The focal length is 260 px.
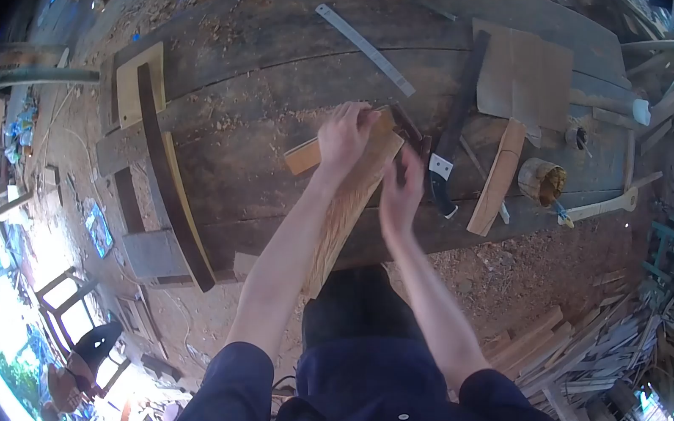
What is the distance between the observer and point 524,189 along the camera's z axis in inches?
22.82

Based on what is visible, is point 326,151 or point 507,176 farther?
point 507,176

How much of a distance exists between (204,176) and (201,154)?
0.189 feet

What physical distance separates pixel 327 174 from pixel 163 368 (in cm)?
248.4

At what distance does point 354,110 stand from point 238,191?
0.355 m

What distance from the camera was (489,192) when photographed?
1.989 ft

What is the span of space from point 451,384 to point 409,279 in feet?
0.736

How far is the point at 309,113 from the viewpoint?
0.574 meters

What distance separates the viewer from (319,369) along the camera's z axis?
477mm

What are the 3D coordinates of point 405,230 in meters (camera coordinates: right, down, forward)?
(0.117, 0.033, 0.436)

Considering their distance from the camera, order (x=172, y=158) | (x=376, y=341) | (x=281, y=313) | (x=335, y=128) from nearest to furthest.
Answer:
1. (x=281, y=313)
2. (x=335, y=128)
3. (x=376, y=341)
4. (x=172, y=158)

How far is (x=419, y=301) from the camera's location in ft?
1.382

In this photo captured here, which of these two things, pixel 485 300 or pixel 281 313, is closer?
pixel 281 313

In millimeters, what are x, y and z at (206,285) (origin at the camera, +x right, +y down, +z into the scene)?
(-365, 200, 634)

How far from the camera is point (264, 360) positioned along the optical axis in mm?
263

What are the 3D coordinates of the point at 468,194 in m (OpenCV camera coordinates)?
(0.347, -0.045, 0.629)

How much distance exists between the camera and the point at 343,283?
2.281 ft

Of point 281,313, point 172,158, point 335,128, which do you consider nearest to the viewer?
point 281,313

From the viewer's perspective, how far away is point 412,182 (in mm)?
450

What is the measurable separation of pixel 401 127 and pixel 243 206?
0.433m

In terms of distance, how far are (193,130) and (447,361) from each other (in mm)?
767

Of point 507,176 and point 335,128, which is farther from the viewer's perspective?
point 507,176

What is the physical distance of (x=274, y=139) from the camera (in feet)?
1.932
